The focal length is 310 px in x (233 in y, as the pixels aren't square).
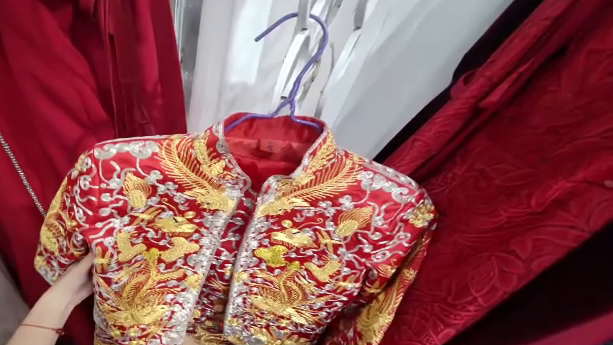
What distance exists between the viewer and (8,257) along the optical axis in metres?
0.52

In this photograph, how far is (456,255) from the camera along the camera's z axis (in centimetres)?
38.2

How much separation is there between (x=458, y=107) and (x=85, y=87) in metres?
0.45

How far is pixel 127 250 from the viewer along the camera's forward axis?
1.079 ft

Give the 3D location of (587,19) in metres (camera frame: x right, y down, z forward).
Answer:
(0.199, -0.150, 0.346)

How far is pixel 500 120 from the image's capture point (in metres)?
0.39

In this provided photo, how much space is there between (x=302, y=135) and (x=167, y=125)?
33.4 cm

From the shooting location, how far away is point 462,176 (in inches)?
15.61

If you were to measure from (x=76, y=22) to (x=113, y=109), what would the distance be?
0.476 feet

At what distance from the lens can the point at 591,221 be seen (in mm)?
307

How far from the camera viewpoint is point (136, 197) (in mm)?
312

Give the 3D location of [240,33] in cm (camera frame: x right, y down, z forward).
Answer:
(-12.4, -32.2, 58.8)

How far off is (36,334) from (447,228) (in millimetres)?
507

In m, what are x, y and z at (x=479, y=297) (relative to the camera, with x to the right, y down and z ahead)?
(0.154, 0.159, 0.344)

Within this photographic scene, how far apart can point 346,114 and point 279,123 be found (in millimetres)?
336

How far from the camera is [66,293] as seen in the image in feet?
1.04

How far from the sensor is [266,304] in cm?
47.0

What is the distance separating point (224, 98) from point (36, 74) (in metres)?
0.35
